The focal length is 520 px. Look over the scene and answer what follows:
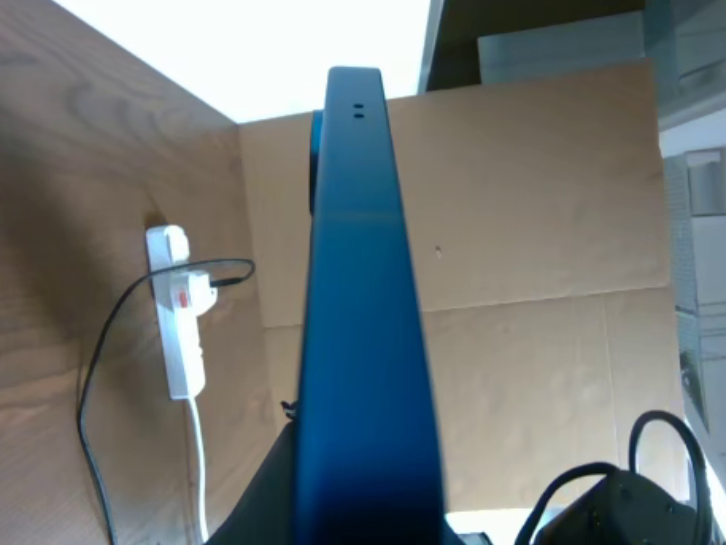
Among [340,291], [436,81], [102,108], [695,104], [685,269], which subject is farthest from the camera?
[685,269]

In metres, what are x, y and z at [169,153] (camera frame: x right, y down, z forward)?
(-0.258, -0.158, 0.674)

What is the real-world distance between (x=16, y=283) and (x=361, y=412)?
407 millimetres

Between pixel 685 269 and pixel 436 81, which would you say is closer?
pixel 436 81

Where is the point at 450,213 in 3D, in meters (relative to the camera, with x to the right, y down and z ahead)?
(0.159, -0.108, 0.958)

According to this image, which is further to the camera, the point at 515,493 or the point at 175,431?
the point at 515,493

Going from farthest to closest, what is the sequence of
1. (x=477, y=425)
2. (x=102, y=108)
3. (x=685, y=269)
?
(x=685, y=269) → (x=477, y=425) → (x=102, y=108)

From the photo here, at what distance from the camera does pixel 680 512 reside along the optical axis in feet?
0.881

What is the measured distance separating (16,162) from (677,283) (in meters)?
3.205

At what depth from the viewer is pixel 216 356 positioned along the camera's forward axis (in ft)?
2.480

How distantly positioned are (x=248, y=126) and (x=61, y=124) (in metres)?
0.564

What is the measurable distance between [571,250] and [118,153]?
2.483 feet

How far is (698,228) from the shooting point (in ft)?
8.824

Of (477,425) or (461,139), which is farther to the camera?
(477,425)

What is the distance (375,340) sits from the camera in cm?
7.0

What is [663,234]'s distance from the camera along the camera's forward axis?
919mm

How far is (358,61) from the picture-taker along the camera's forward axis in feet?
2.492

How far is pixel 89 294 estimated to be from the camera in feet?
1.532

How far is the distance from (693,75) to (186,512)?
3126 mm

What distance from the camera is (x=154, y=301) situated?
58.7cm

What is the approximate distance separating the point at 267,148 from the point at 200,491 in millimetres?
627

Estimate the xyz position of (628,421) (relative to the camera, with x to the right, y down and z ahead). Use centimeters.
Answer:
(48.9, 27.6, 96.9)

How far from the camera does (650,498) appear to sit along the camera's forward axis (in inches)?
10.51
